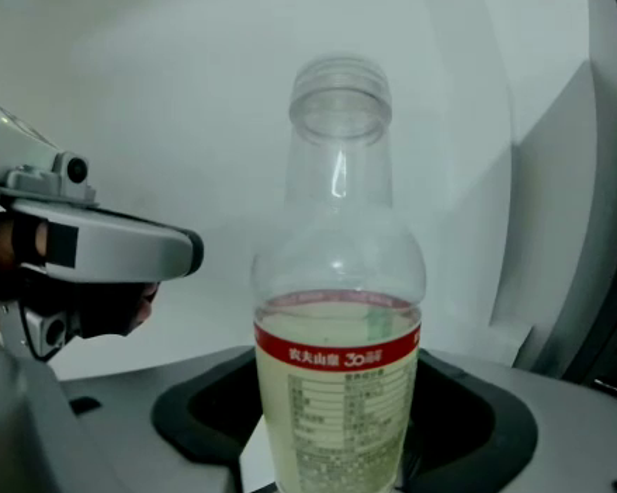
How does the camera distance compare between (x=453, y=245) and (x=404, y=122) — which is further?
(x=453, y=245)

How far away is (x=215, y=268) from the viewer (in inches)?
11.09

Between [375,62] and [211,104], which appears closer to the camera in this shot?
[211,104]

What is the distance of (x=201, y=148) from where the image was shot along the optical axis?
238 millimetres

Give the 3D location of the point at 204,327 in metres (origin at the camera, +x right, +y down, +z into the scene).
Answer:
(-0.160, 0.121, 0.301)

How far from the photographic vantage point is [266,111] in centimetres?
25.7

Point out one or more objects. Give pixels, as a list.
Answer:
- clear plastic bottle (340, 358)

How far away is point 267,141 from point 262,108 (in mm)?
44

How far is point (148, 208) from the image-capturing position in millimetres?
231

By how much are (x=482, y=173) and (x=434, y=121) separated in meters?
0.160

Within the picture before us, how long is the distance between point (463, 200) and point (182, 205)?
1.796ft

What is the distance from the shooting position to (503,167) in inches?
12.15

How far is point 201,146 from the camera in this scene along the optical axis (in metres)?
0.237

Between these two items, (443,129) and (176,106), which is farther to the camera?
(443,129)

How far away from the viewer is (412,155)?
37.8 cm

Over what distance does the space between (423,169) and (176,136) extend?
443mm

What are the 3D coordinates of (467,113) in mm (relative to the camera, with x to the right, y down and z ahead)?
(332, -296, 335)

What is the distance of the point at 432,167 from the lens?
16.08 inches
